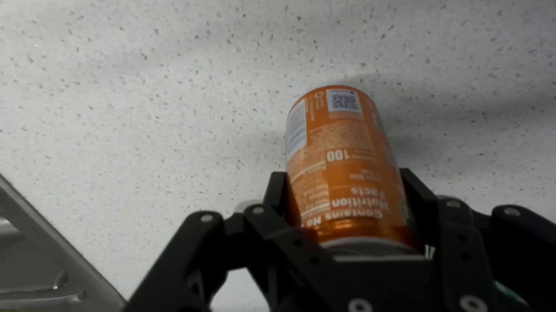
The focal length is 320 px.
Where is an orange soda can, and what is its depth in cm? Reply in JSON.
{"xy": [341, 160], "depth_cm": 13.9}
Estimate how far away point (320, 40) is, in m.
0.194
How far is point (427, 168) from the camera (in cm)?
24.9
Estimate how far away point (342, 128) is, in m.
0.153
